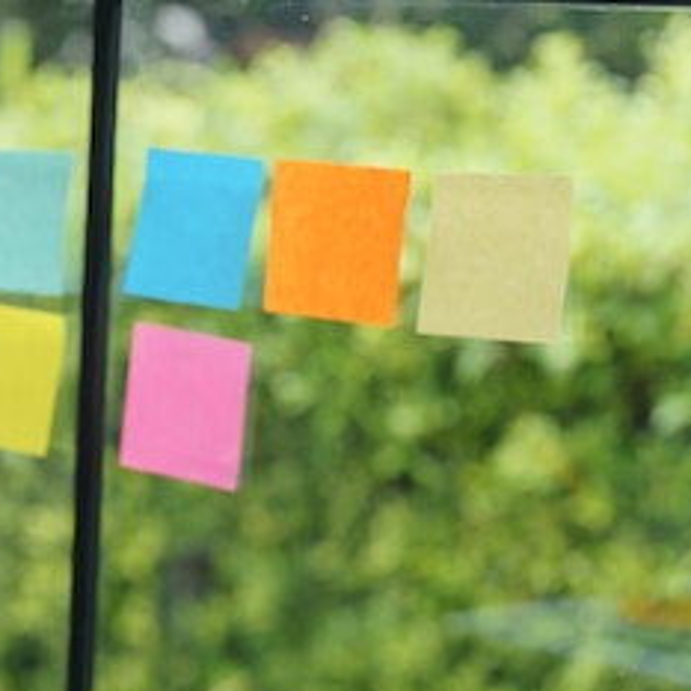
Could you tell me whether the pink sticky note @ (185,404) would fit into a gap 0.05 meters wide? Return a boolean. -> false
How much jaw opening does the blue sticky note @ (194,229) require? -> 0.07 meters
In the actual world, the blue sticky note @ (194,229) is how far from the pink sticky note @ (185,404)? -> 0.09 meters
